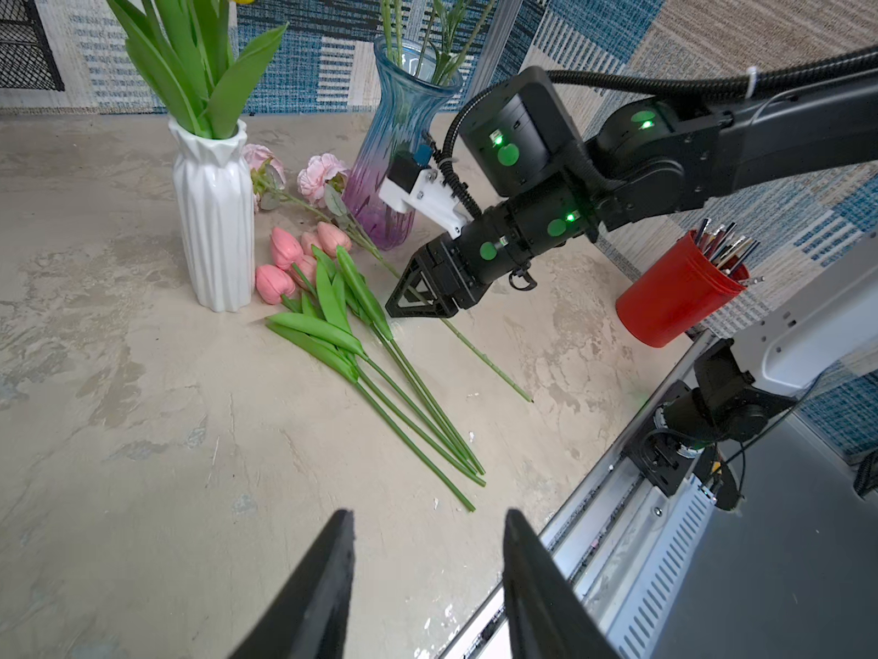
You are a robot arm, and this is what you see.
**If a marble started at the white vase and rolled straight toward the right edge of the photo, would it cross the photo's centre line?**
Yes.

**Within the frame, could more equal-width items be lined up side by side to the left of the white vase than to its right?**
No.

